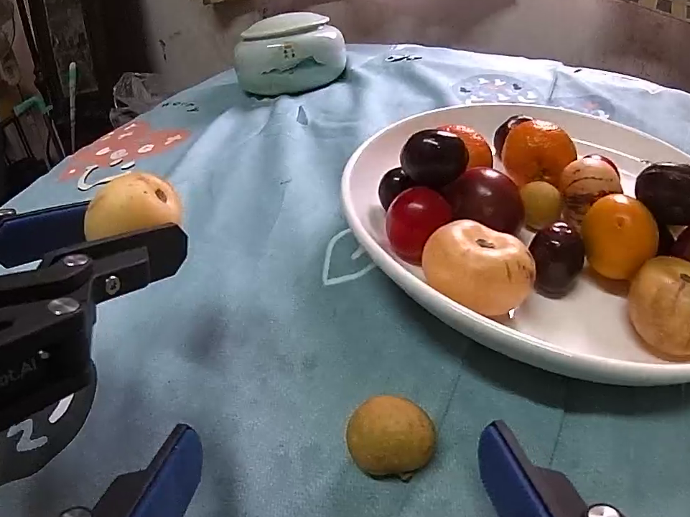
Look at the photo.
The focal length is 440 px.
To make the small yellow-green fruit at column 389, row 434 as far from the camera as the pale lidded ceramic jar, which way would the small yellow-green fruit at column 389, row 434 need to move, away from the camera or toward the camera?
away from the camera
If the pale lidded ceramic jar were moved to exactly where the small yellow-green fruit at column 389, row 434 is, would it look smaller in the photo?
no
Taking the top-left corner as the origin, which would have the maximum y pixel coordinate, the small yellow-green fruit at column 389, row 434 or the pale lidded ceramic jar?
the small yellow-green fruit
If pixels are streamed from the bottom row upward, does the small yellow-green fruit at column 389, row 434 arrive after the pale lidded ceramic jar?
no
